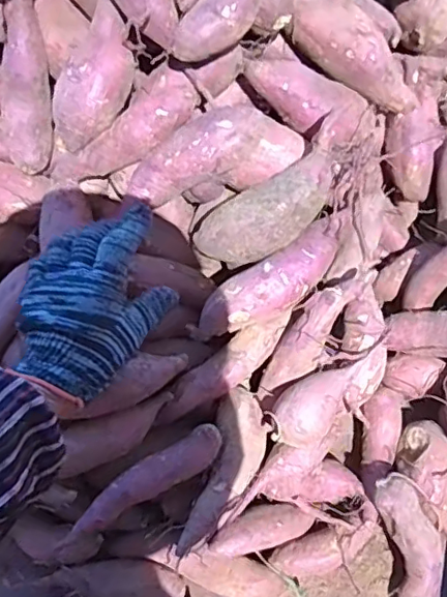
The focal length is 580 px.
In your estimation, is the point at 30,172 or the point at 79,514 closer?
the point at 79,514

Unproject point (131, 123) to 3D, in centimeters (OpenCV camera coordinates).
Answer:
(-8.1, -15.5, 53.5)

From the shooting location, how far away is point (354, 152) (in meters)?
0.593

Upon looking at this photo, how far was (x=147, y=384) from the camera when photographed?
0.523 metres

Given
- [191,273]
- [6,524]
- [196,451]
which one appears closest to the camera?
[6,524]

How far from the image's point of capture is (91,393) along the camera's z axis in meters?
0.424

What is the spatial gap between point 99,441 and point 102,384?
127 millimetres

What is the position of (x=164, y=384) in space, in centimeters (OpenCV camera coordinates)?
(-5.5, 8.0, 53.6)

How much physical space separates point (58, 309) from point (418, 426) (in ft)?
1.195

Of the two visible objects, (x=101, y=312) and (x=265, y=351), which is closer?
(x=101, y=312)

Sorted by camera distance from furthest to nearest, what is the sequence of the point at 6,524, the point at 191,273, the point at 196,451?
the point at 191,273
the point at 196,451
the point at 6,524

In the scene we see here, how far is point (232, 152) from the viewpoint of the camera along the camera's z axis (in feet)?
1.713

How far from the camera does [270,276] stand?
52.5 centimetres

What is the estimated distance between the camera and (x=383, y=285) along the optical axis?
0.649 metres

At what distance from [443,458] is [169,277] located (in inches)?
12.31

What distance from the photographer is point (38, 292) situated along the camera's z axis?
43.4 cm

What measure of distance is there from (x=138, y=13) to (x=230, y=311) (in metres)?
0.258

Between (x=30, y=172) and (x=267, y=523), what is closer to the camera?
(x=267, y=523)

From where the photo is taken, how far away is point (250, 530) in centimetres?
52.2

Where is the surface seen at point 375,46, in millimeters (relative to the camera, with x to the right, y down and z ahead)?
(143, -236, 558)

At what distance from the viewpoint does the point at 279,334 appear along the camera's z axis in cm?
55.6

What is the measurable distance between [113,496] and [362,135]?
0.426 metres

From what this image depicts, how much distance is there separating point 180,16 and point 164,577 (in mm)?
505
